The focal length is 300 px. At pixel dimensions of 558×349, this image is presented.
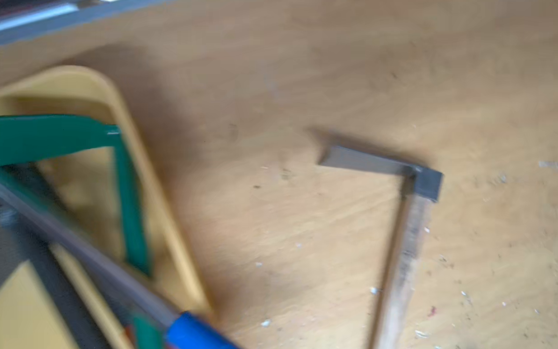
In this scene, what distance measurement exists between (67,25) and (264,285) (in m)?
0.376

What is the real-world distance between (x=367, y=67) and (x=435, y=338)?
29.3 cm

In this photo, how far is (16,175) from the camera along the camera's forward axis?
0.996 ft

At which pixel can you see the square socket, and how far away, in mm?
(429, 186), 303 mm

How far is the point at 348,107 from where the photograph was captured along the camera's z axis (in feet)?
1.170

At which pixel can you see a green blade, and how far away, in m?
(22, 140), 0.298 m

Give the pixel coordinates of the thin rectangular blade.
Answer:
[366,163]

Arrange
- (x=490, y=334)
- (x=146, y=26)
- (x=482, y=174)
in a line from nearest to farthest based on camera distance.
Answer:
(x=490, y=334) → (x=482, y=174) → (x=146, y=26)

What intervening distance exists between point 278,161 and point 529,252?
0.955 feet

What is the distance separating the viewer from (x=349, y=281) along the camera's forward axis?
308mm

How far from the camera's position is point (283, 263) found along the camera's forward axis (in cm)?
31.6

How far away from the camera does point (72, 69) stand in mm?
302

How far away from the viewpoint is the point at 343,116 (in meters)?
0.354

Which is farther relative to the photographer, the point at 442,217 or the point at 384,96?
the point at 384,96

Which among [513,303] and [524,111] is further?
[524,111]

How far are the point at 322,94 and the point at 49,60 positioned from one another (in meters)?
0.321

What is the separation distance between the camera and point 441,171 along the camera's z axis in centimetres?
33.3

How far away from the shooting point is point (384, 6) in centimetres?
38.8

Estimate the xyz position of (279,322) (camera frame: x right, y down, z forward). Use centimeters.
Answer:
(0.2, 14.3, 30.2)

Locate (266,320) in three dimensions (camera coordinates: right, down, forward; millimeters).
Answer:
(-11, 141, 303)
